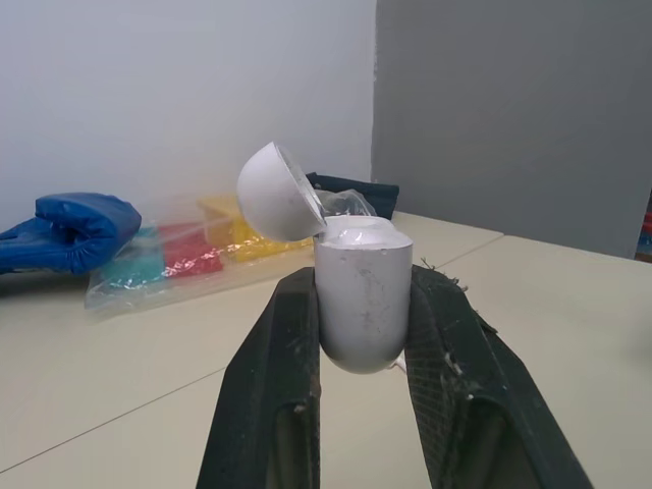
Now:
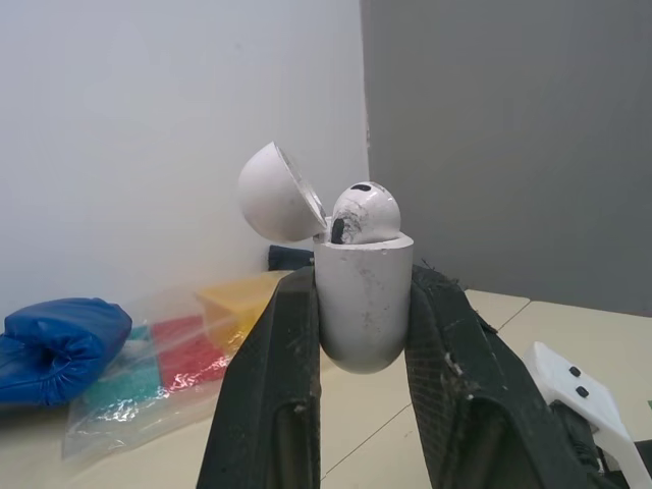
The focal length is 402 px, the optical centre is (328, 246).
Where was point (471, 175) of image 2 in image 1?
[467, 113]
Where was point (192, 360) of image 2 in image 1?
[190, 248]
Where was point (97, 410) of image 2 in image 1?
[112, 278]
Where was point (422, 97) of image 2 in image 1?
[429, 28]
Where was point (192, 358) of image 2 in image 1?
[190, 247]
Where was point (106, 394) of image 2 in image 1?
[119, 268]
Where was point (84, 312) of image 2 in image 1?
[100, 202]
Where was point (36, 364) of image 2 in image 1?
[62, 241]
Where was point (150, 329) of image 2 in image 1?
[157, 227]
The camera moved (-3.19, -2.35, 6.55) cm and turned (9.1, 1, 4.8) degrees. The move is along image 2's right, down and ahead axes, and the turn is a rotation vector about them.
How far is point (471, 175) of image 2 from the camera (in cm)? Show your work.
Same point in image 1: (467, 113)
Lens distortion: small
Without the rotation = (467, 113) rotated by (-9.1, -1, -4.8) degrees = (445, 171)
Shift in x = 445 - 471 = -26 px
Pixels from centre = 445 - 328 = 117 px
Depth = (focal length × move right - pixels from centre × move ahead) / shift = (402 × (-3.19) - 117 × 6.55) / (-26) = (-1282.38 - 766.35) / (-26) = -2048.73 / (-26) = 78.8 cm
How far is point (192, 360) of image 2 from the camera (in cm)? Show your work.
Same point in image 1: (190, 248)
Lens distortion: small
Without the rotation = (190, 248) rotated by (-9.1, -1, -4.8) degrees = (183, 325)
Shift in y = 325 - 360 = -35 px
Pixels from centre = 325 - 246 = 79 px
Depth = (focal length × move down - pixels from centre × move ahead) / shift = (402 × (-2.35) - 79 × 6.55) / (-35) = (-944.7 - 517.45) / (-35) = -1462.15 / (-35) = 41.8 cm
